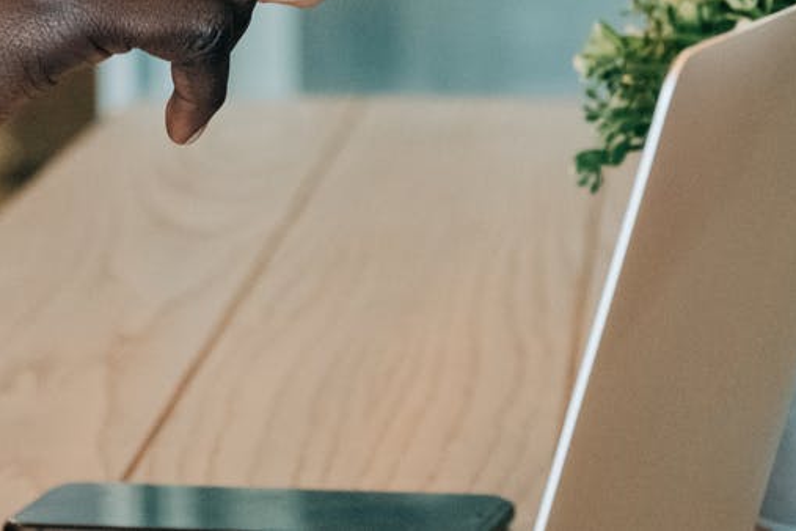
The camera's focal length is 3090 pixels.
How long is the black smartphone at (x=255, y=511)? Tell me briefly.
6.6 in or so.
What's the camera depth reading for the black smartphone at (x=255, y=511)? Answer in a sentence.
It's about 40.8 in away.
